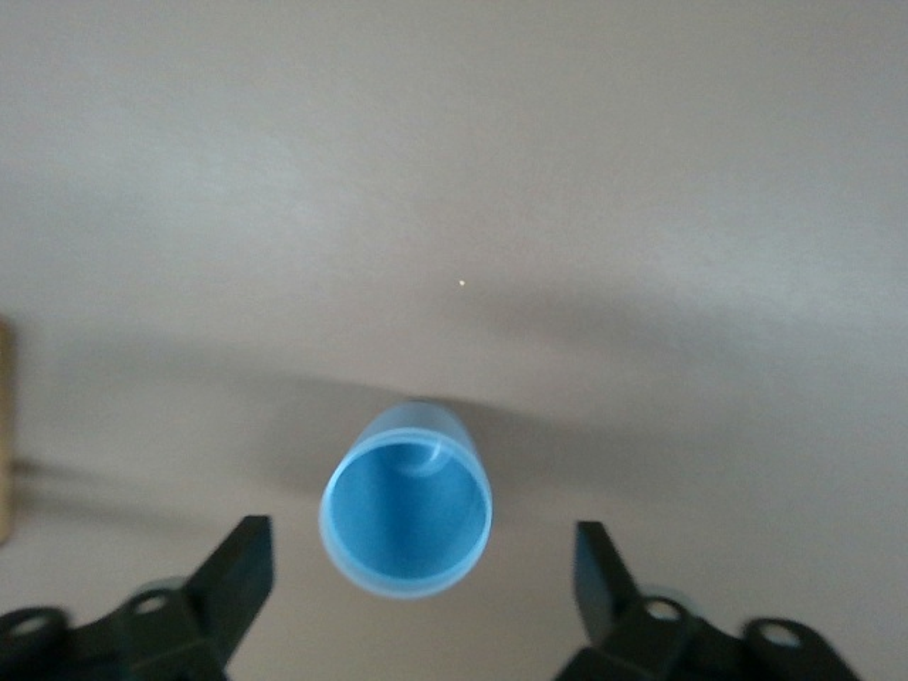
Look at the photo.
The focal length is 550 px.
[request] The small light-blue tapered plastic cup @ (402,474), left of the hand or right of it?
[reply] left
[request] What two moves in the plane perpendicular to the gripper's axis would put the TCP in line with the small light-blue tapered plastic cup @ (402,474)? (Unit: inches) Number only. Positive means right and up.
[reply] [-1.0, -1.5]
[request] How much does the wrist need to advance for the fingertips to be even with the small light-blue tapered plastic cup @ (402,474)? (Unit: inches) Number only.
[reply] 7.5
